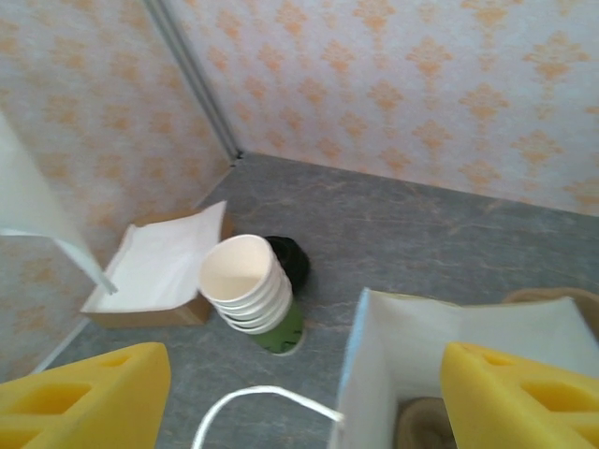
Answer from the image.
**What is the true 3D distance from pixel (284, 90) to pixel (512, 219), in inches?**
~17.4 in.

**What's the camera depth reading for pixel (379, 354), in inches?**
~10.2 in.

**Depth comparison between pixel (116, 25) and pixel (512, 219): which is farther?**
Pixel (116, 25).

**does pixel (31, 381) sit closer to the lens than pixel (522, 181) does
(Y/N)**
Y.

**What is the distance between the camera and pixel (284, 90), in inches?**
~26.8 in.

